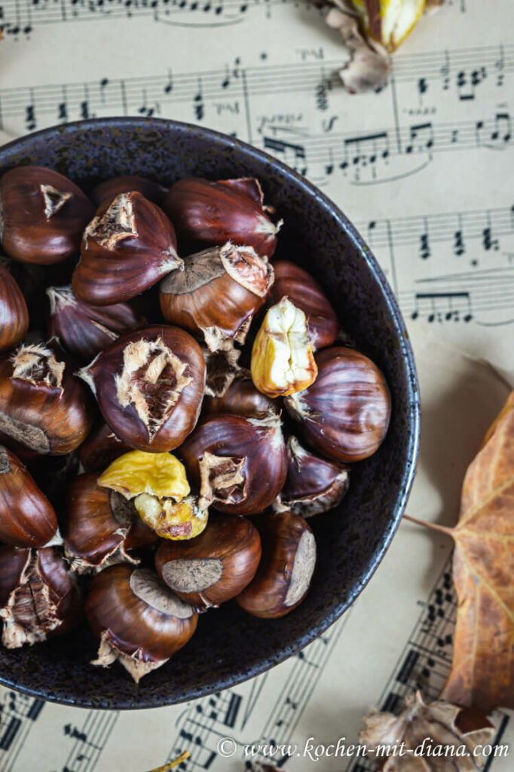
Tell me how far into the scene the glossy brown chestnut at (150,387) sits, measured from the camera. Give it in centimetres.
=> 26.1 centimetres.
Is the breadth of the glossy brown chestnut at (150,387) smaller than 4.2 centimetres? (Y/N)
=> Y.
